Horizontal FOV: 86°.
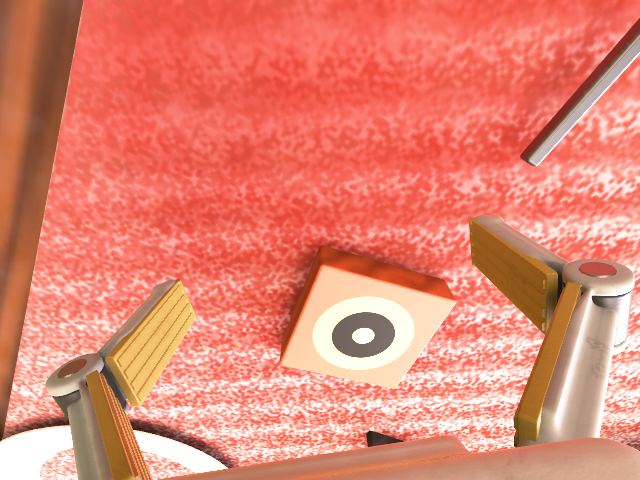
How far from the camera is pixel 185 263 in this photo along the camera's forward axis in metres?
0.22

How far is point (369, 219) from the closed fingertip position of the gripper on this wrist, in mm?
51

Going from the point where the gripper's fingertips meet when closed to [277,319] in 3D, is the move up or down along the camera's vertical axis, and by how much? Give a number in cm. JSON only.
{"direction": "down", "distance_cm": 4.2}

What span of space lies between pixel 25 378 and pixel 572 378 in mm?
357

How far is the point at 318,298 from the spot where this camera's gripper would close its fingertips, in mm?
40

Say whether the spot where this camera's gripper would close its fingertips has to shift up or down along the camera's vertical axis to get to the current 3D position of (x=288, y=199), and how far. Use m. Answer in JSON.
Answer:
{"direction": "up", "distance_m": 0.039}

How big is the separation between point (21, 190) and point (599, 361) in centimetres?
27.4

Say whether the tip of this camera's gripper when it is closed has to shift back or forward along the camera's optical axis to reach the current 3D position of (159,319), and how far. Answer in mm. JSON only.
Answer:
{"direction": "back", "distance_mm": 22}

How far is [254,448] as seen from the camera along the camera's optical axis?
12.93 inches

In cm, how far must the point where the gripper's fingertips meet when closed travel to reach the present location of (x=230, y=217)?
6.9

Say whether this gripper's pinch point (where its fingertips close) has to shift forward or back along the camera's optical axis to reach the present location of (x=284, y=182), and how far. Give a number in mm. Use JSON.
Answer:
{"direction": "forward", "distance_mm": 20}

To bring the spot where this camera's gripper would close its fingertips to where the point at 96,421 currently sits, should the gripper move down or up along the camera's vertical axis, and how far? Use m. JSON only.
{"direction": "down", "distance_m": 0.034}

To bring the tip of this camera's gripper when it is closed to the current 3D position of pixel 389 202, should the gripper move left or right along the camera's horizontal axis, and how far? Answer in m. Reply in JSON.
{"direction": "right", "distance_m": 0.038}

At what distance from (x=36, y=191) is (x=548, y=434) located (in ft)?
0.84

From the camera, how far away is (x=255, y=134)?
177 mm

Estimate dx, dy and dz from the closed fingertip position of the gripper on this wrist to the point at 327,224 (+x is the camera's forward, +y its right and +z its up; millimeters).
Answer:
(34, 2, 25)

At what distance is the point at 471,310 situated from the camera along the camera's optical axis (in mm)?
244

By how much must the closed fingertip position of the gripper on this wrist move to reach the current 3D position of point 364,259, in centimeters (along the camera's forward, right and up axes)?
(4.4, 2.6, 0.3)

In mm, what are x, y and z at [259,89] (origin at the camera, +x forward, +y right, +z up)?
(167, -30, 74)

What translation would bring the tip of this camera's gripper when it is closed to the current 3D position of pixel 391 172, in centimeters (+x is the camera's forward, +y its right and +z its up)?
(1.8, 3.8, 5.3)
